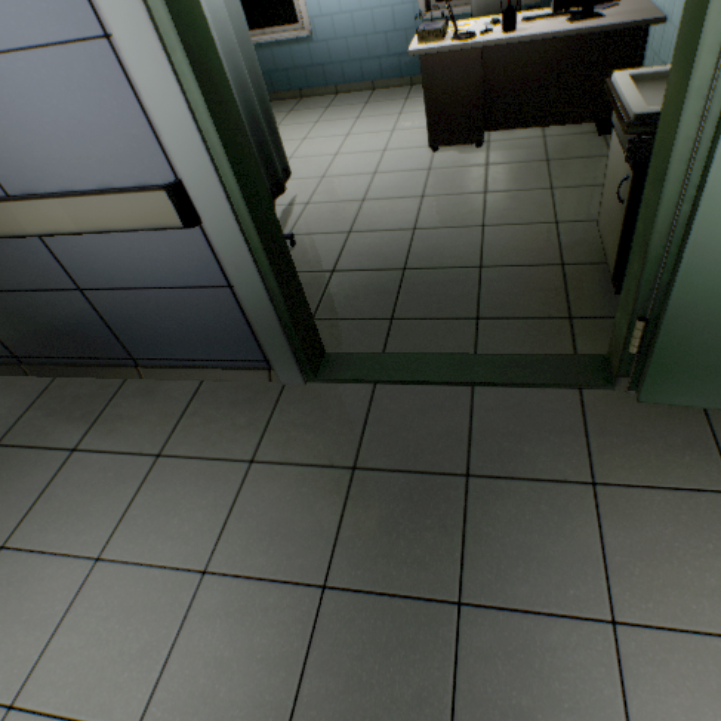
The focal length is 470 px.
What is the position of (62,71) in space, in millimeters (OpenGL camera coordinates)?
(-983, 965, -1629)

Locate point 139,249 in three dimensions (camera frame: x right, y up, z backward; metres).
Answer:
(-0.96, 0.49, -2.14)

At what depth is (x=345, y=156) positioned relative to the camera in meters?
4.65

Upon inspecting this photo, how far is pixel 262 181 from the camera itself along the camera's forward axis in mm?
1956

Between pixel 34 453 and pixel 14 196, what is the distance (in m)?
1.31

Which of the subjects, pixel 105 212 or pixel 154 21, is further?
pixel 105 212

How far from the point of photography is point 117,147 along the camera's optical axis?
5.88ft

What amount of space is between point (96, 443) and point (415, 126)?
13.7ft

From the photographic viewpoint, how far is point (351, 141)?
4897 mm

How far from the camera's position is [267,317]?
88.3 inches

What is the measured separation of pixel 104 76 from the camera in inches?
63.3

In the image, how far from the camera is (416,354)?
2507 millimetres

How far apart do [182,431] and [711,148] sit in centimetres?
248

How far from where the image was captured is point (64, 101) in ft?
5.60

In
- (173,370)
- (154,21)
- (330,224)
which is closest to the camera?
(154,21)

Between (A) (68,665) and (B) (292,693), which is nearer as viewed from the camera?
(B) (292,693)

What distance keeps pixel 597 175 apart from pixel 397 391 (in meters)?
2.54

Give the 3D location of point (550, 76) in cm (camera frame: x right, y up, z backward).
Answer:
(156, 233, -367)

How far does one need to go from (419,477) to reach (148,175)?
162cm

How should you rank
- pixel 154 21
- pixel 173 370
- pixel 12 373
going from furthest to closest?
pixel 12 373
pixel 173 370
pixel 154 21

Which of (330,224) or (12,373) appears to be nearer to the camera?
(12,373)

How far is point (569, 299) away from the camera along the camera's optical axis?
8.52 feet

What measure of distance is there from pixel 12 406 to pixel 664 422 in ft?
11.3
